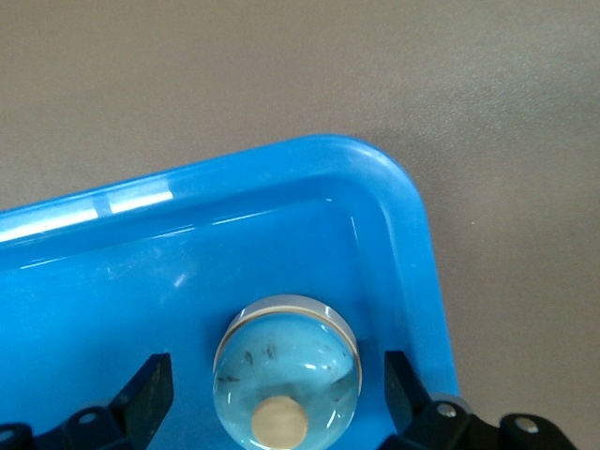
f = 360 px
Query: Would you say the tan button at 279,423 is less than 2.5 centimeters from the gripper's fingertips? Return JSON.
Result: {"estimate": false}
